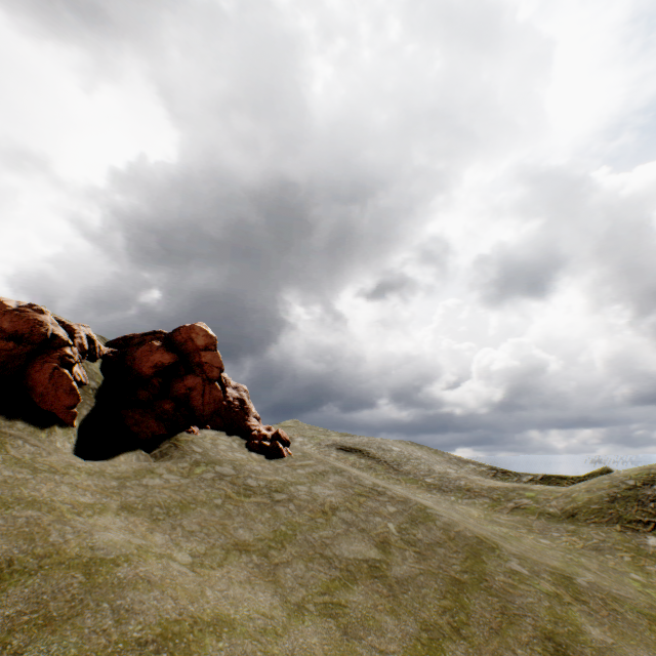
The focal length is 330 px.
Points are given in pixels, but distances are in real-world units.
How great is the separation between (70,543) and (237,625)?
16.3ft

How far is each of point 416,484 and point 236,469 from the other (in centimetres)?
2371

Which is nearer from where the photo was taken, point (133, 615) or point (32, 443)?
point (133, 615)

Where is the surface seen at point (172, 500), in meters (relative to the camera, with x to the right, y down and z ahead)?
(-6.56, 7.30, 13.86)

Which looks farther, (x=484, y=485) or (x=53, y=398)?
(x=484, y=485)

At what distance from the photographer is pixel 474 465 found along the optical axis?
55.4 meters

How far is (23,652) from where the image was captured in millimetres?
6051

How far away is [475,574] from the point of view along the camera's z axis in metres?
13.9

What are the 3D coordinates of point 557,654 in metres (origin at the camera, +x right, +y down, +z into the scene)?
(7.33, 10.45, 10.50)

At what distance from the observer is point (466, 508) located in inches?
1117

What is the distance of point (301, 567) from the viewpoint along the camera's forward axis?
12227 mm

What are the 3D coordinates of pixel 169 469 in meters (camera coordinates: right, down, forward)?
(-8.06, 7.22, 16.69)

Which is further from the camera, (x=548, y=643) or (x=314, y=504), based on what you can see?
(x=314, y=504)

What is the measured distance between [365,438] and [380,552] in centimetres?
3741

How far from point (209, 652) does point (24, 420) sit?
43.6 feet

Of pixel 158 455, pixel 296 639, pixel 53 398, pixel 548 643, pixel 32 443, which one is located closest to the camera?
pixel 296 639

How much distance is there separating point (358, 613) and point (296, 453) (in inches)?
546

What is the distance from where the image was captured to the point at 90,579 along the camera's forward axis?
7.91m

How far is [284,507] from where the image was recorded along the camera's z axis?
16031mm

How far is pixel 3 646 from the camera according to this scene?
6.07 m

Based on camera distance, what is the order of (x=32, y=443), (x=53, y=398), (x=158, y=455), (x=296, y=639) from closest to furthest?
(x=296, y=639)
(x=32, y=443)
(x=53, y=398)
(x=158, y=455)

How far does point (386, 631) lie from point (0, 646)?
31.5 ft

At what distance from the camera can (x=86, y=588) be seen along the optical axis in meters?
7.64
